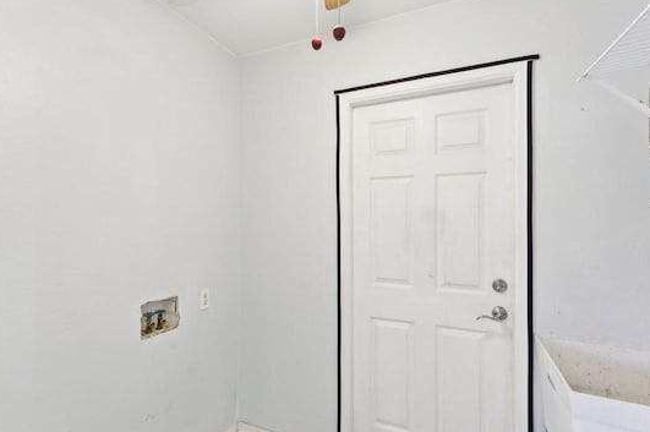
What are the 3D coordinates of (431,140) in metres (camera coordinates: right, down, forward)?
(0.56, -0.40, 1.71)

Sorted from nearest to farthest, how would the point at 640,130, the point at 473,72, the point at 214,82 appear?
the point at 640,130, the point at 473,72, the point at 214,82

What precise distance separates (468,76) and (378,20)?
60 cm

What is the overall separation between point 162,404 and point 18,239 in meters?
1.03

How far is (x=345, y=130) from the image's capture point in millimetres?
1862

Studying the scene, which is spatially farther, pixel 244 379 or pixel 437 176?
pixel 244 379

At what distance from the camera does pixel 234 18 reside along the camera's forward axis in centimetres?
176

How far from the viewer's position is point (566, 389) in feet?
3.45

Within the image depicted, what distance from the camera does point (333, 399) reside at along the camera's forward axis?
1.89 m

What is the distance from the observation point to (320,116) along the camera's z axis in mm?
1929

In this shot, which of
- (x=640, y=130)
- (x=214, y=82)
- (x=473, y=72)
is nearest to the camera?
(x=640, y=130)

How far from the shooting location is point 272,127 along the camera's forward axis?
2.06 m

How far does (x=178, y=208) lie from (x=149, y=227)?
0.19m

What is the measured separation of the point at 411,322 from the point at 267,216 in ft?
3.50

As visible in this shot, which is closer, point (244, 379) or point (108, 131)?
point (108, 131)

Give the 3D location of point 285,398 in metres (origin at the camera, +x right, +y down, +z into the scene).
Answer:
(-0.24, 1.13, 2.01)

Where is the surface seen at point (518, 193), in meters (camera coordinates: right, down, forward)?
(0.90, -0.10, 1.50)

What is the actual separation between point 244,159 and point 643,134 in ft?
6.59

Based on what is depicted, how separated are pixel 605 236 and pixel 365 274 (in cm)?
111

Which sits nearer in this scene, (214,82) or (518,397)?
(518,397)

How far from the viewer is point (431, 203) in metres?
1.71

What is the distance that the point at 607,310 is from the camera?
1.35 metres

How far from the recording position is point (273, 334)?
2.05 metres
